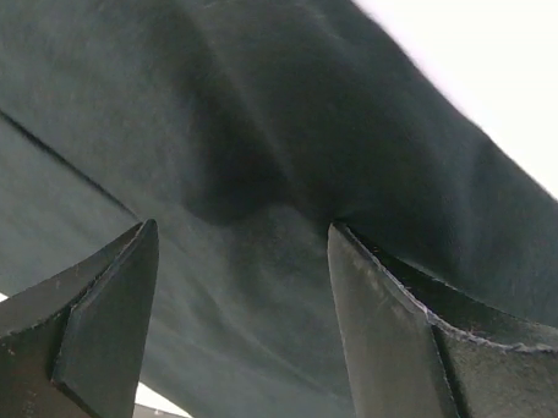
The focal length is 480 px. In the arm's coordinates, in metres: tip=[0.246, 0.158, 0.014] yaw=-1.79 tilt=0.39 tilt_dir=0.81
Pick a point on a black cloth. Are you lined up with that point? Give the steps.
Black cloth: at (86, 55)
Where the gripper would land: (246, 226)
Error right in the image ~ -0.049 m
Error up in the image ~ 0.050 m
Image right, in the arm's axes = (cos(yaw), sin(yaw)) = (cos(-1.79), sin(-1.79)) = (-0.217, -0.976)
Image up, in the arm's axes = (-sin(yaw), cos(yaw)) = (0.976, -0.217)
Move = error right * image right + error up * image up = -0.049 * (-0.217, -0.976) + 0.050 * (0.976, -0.217) = (0.059, 0.037) m
Target = tip + move = (0.246, 0.158) + (0.059, 0.037) = (0.305, 0.195) m
Distance to move = sqrt(0.059**2 + 0.037**2) = 0.070 m
Lined up (within 0.02 m)? 0.070 >= 0.02, so no
